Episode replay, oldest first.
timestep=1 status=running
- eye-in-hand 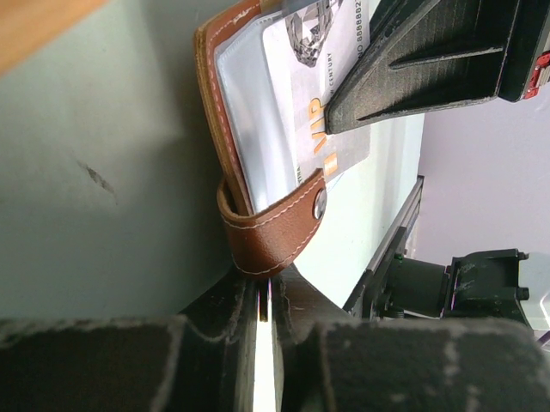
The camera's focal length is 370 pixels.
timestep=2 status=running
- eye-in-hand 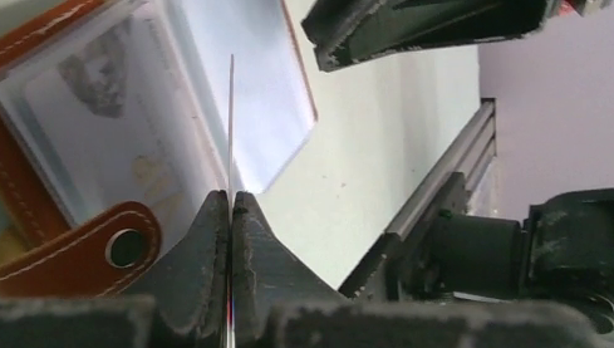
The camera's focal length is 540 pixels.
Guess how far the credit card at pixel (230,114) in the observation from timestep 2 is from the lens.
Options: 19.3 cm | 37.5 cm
19.3 cm

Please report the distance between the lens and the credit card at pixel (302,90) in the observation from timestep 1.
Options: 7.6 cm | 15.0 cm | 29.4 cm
15.0 cm

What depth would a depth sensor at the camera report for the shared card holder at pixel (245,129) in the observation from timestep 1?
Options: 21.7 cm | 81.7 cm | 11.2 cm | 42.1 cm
11.2 cm

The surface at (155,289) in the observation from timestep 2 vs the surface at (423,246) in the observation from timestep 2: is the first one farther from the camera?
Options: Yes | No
No

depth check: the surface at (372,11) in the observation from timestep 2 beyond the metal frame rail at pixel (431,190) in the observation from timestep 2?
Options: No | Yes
No

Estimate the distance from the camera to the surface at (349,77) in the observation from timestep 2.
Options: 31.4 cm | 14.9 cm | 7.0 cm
31.4 cm

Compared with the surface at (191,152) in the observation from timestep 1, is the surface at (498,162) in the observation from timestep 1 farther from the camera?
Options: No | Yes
Yes

